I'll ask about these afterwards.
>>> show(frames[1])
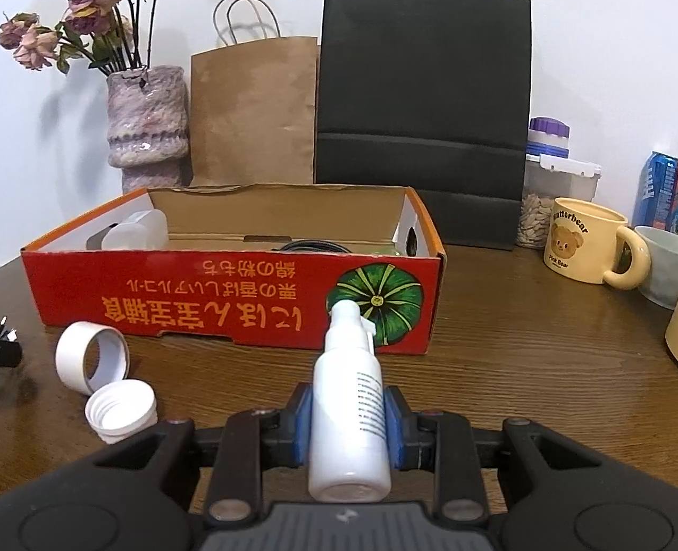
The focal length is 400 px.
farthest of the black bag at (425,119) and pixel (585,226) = The black bag at (425,119)
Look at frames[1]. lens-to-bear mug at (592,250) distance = 0.36 m
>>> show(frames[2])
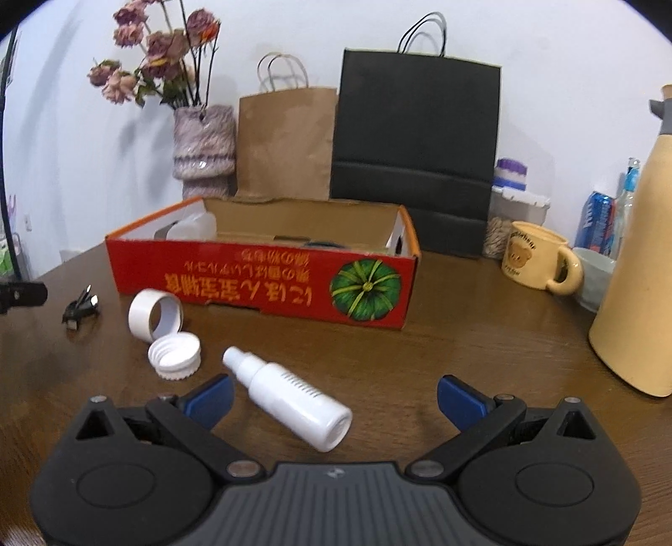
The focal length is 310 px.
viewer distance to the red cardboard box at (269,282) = 0.27 m
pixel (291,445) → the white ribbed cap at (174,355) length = 0.11 m
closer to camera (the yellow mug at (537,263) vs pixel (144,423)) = Pixel (144,423)
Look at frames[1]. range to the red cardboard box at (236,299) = 0.25 m
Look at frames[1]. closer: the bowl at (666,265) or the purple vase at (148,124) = The bowl
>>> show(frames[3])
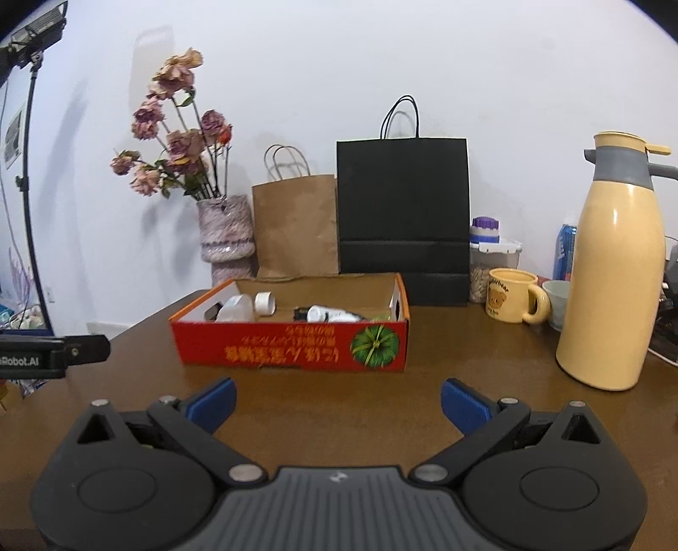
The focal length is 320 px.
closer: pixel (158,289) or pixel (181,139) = Pixel (181,139)
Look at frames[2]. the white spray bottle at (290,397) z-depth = 0.16 m
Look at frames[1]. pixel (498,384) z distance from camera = 0.23 m
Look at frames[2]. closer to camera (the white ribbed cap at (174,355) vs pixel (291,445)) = Pixel (291,445)
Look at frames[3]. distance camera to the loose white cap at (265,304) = 0.57 m
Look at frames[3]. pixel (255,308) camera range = 0.58 m
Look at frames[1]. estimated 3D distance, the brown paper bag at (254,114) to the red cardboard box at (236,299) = 0.36 m
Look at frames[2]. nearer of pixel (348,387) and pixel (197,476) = Pixel (197,476)
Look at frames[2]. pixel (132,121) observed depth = 0.61 m
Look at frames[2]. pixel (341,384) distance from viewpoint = 0.21 m
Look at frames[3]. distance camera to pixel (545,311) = 0.44 m
